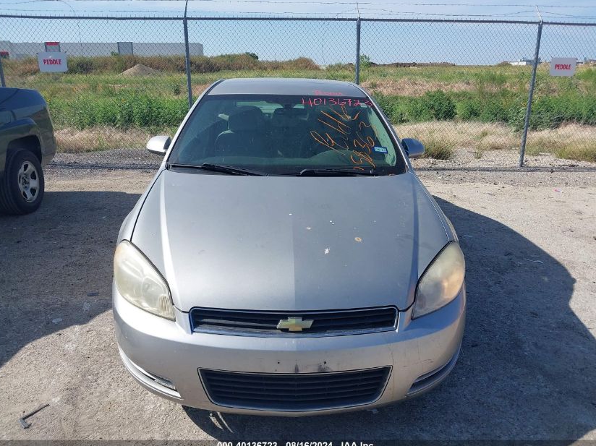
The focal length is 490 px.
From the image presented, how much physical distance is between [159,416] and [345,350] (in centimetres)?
117

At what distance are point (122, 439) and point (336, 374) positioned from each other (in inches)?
45.7

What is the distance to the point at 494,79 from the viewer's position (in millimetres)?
19011

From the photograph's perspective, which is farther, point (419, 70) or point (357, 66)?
point (419, 70)

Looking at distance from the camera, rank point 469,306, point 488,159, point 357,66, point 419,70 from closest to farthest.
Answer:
point 469,306, point 357,66, point 488,159, point 419,70

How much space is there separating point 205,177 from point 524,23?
6.59m

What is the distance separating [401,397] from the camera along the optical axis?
2.27 m

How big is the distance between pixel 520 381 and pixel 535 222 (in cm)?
336

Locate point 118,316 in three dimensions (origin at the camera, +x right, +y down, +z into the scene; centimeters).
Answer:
(-86, 45, 235)

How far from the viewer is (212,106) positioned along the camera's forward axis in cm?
387

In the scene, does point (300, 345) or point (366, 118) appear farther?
point (366, 118)

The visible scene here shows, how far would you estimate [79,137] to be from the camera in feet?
35.8

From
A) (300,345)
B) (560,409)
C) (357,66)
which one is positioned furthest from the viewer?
(357,66)

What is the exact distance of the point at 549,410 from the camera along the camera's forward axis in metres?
2.67

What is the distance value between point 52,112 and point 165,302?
574 inches

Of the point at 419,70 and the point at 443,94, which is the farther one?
the point at 443,94

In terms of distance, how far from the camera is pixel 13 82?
10801mm

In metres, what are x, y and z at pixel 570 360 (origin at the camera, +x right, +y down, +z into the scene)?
(1.73, 0.87, 3.12)

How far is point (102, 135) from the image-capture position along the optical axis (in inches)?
438

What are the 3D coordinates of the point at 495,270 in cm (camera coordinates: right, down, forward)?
(178, 43, 440)

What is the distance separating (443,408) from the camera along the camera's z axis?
2675 mm

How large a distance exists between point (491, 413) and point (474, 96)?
779 inches

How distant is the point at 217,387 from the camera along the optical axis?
2.18 metres
